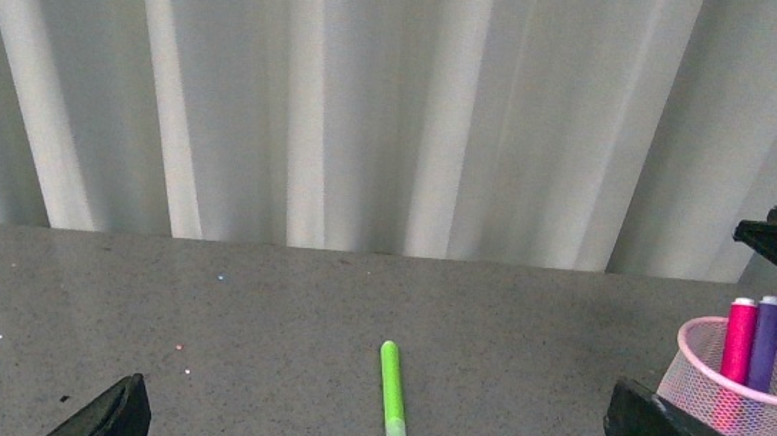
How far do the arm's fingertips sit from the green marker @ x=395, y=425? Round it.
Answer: approx. 14 in
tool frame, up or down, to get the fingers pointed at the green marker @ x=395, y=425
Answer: down
